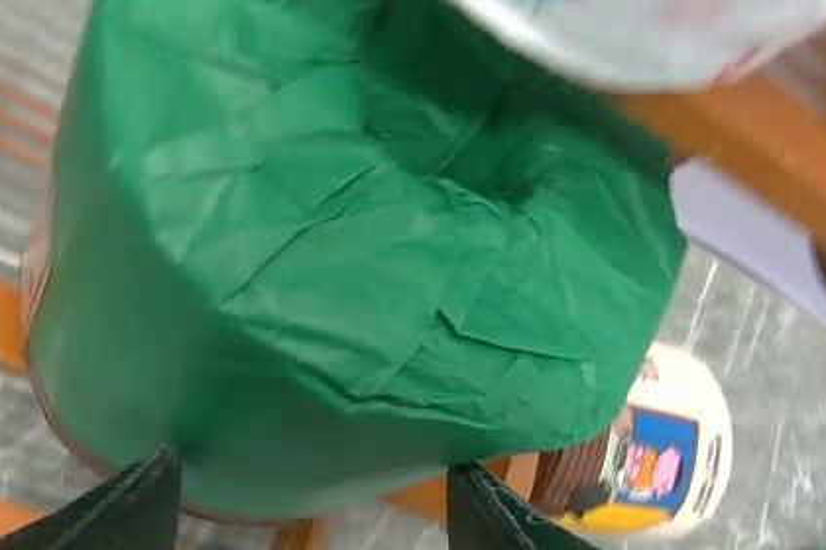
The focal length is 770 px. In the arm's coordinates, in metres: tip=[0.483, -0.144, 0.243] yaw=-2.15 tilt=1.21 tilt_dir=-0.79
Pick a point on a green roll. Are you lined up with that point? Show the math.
Green roll: pixel (364, 254)
Spot straight below the gripper: (310, 473)
Error right in the picture ≈ -0.017 m (measured in the arm's xy plane; from this camera angle, the point appears right of the landing spot)
Error up in the picture ≈ 0.022 m
Picture right, in the arm's axes = (cos(yaw), sin(yaw)) = (cos(-2.15), sin(-2.15)) = (-0.547, -0.837)
Picture up, in the arm's axes = (-sin(yaw), cos(yaw)) = (0.837, -0.547)
Move = error right × picture right + error up × picture up = -0.017 × (-0.547, -0.837) + 0.022 × (0.837, -0.547) = (0.028, 0.002) m
New position = tip + move = (0.483, -0.144) + (0.028, 0.002) = (0.511, -0.142) m
Distance to move = √(0.028² + 0.002²) = 0.028 m
Lined up (within 0.02 m)? 0.028 ≥ 0.02, so no
